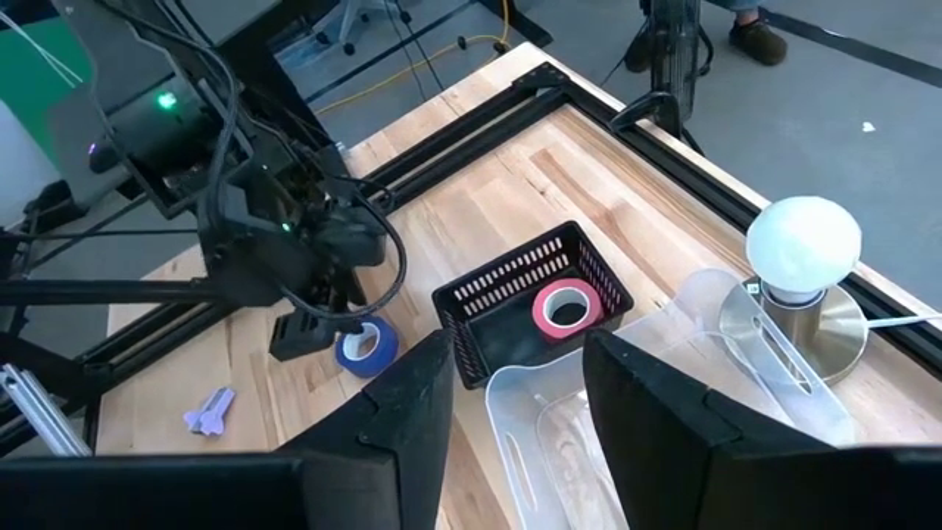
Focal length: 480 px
Image-frame direction for moving the blue roll into line with the gripper: left or right?
Right
What displacement of the basket at <482, 302>, in camera-frame left/right, up/down and forward/back, would make it coincide with the blue roll at <364, 362>? No need to be exact.
Left by 0.12 meters, down by 0.06 meters and forward by 0.00 meters
